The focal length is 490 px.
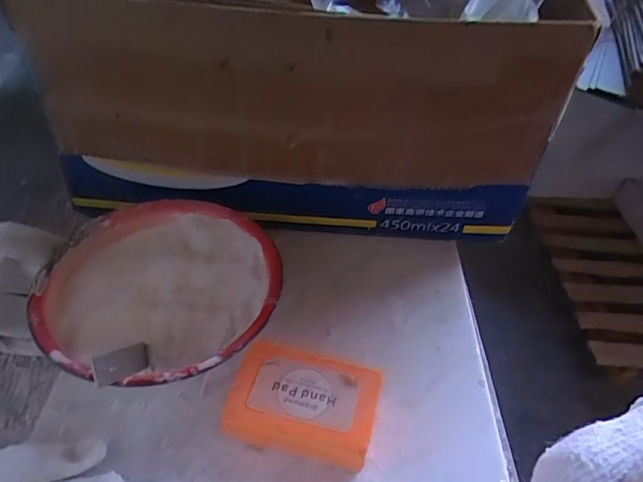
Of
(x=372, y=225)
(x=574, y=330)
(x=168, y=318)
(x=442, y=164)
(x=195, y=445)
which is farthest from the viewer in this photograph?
(x=574, y=330)

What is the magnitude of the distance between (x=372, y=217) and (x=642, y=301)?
1113 mm

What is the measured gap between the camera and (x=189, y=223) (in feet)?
1.333

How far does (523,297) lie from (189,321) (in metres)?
1.147

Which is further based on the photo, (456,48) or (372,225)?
(372,225)

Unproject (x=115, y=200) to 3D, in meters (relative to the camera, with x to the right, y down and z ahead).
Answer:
(-0.186, -0.037, 0.441)

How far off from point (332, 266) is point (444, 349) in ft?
0.395

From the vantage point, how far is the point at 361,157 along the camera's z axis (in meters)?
0.382

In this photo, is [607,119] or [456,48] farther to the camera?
[607,119]

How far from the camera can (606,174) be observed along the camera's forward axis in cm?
130.5

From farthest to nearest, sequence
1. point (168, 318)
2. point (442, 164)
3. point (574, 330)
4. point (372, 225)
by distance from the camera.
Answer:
point (574, 330) > point (372, 225) > point (442, 164) > point (168, 318)

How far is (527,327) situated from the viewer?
4.174 ft

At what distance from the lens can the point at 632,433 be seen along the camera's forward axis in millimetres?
213

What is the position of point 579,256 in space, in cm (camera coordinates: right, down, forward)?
(71.1, 4.2, 134.8)

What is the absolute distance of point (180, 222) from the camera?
1.335 ft

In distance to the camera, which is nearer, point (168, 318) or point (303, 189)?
point (168, 318)

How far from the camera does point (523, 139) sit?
0.378 metres

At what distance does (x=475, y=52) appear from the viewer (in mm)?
327

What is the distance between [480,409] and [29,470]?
0.948ft

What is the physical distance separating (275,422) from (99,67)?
270 millimetres

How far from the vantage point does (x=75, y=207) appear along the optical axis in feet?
1.483

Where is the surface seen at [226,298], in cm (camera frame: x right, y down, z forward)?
(-7.0, 4.2, 36.0)

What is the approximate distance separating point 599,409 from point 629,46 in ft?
2.643
